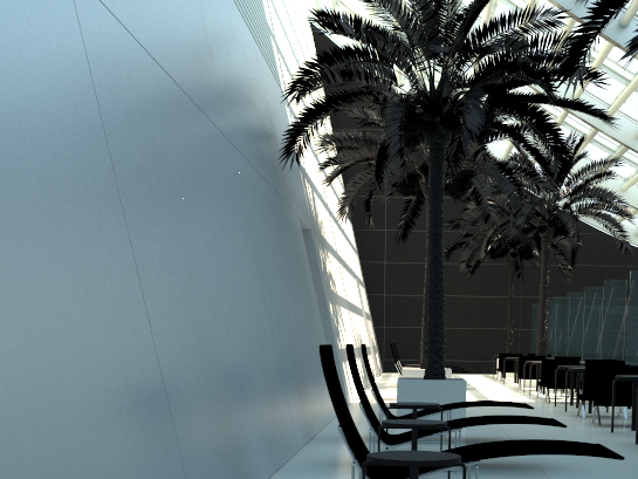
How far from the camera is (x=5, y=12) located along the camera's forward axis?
4.90m

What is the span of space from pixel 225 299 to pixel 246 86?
5.86 meters

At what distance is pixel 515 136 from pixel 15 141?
40.5 feet

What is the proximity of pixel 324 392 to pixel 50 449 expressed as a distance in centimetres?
1119

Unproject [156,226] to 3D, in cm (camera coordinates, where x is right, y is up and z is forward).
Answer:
(-102, 6, 675)

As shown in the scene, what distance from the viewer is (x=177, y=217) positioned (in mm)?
7485

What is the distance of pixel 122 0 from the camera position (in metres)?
7.47

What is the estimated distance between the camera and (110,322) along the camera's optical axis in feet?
17.1

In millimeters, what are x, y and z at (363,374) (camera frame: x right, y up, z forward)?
(1105, -3369, 25947)

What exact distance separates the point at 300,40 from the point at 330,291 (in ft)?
38.6

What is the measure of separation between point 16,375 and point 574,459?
7502 millimetres

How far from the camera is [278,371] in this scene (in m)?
10.6

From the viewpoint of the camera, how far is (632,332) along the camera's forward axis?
64.9ft

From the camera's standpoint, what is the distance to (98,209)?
5541mm

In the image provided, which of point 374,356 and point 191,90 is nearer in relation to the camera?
point 191,90

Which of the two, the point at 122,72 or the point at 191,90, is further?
the point at 191,90

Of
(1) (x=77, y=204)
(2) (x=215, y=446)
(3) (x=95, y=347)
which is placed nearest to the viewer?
(3) (x=95, y=347)

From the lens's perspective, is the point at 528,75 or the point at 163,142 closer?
the point at 163,142

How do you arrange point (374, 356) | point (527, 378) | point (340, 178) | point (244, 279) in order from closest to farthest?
point (244, 279) < point (527, 378) < point (374, 356) < point (340, 178)

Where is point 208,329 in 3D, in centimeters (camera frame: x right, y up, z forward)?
(-81, -66, 760)

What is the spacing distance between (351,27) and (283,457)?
6856 mm

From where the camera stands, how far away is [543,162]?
1633 centimetres

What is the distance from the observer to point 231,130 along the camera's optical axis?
1144cm
